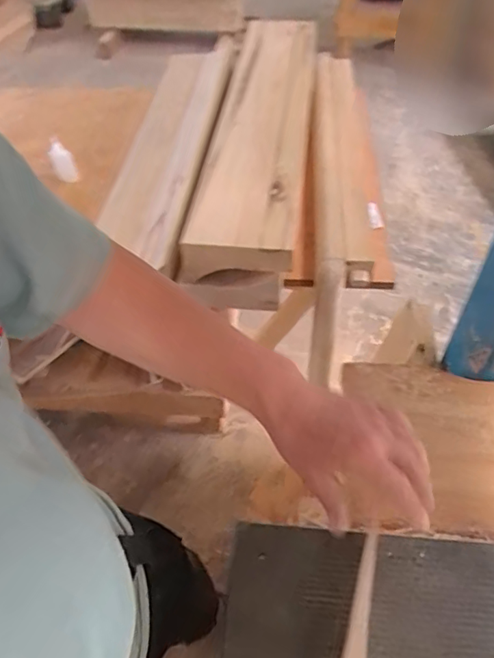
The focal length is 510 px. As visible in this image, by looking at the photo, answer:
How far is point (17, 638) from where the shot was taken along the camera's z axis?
261mm

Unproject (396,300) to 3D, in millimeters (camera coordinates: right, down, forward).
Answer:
(541, -103, 1841)

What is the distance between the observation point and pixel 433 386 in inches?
23.08

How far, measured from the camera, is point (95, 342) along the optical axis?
0.457 metres

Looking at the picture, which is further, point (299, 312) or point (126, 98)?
point (126, 98)

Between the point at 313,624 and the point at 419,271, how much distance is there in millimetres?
1612

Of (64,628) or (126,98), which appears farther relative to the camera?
(126,98)

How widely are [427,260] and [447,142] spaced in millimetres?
507

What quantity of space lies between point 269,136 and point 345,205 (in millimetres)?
200

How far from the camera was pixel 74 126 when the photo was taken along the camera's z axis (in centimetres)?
138.1

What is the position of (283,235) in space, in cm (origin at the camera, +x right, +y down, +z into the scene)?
(5.3, -13.4, 73.3)

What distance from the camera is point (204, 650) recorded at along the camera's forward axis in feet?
3.964

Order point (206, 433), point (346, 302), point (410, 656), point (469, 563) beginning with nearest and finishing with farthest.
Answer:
point (410, 656) → point (469, 563) → point (206, 433) → point (346, 302)

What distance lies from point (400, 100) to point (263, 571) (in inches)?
95.33

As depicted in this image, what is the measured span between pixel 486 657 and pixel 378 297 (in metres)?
1.539

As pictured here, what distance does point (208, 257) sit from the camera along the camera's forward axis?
2.561 feet

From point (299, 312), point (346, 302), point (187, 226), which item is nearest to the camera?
point (187, 226)

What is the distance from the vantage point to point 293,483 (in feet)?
4.655

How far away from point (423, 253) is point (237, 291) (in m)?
1.307

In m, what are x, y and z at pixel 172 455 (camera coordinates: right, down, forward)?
(-0.217, 0.370, 1.491)

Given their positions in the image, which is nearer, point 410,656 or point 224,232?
point 410,656

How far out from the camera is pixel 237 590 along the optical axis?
18.52 inches

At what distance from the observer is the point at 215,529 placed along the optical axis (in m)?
1.327
